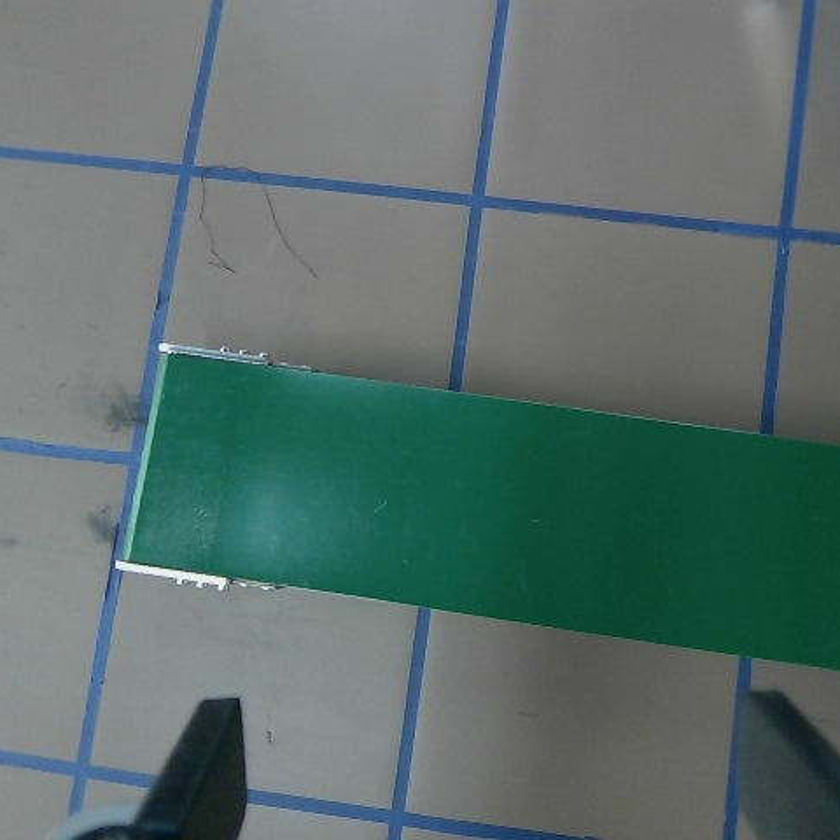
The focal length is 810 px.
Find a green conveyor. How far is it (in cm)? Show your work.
Position in the image: (826, 555)
Endpoints: (549, 625), (581, 410)
Size in the image = √((581 - 549)² + (625 - 410)²) = 217 px
Real size ≈ 14.6 cm
Depth = focal length × real size / size in the image = 810 × 14.6 / 217 = 54.5 cm
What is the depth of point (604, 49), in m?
0.667
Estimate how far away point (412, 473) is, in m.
0.557
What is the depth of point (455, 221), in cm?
65.4
